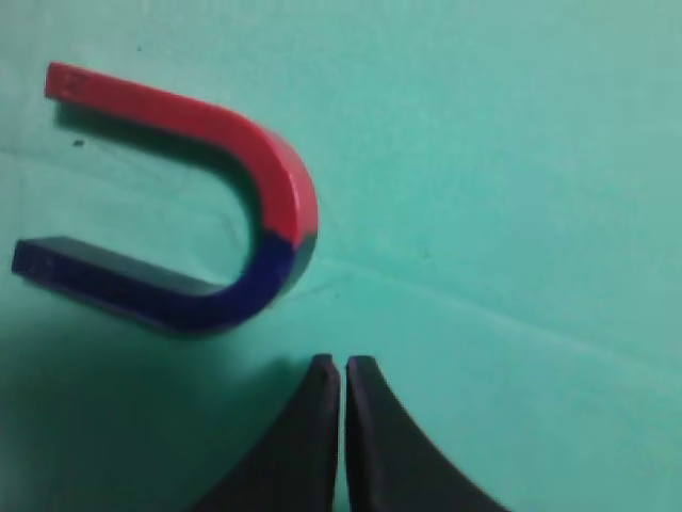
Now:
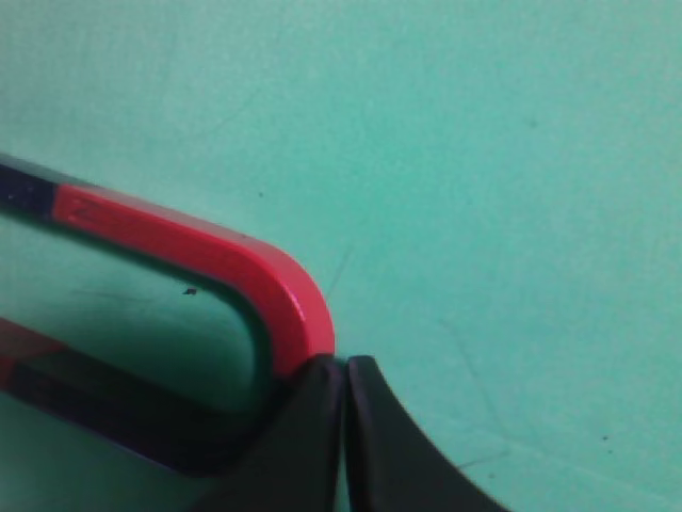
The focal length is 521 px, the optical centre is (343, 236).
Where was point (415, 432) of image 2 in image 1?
on the gripper
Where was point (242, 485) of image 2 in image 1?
on the gripper
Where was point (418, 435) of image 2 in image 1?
on the gripper
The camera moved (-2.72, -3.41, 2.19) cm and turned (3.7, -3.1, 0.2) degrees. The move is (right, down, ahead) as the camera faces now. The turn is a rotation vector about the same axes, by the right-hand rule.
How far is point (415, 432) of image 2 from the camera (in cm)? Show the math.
Same point in image 1: it moves with the camera, so can't triangulate
Depth by eye: about 8.3 cm
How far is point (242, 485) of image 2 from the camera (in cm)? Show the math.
Same point in image 1: it moves with the camera, so can't triangulate
Depth by eye: about 6.7 cm
